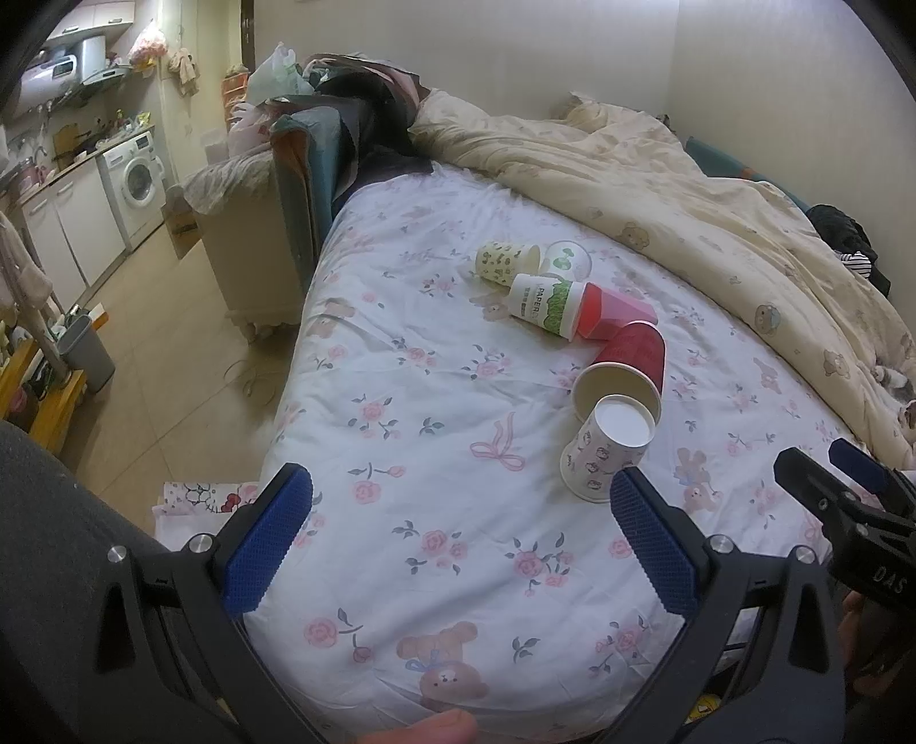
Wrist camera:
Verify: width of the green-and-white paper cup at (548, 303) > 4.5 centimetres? Yes.
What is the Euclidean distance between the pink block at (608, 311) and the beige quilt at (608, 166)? 66.3 centimetres.
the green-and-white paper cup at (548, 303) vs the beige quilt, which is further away The beige quilt.
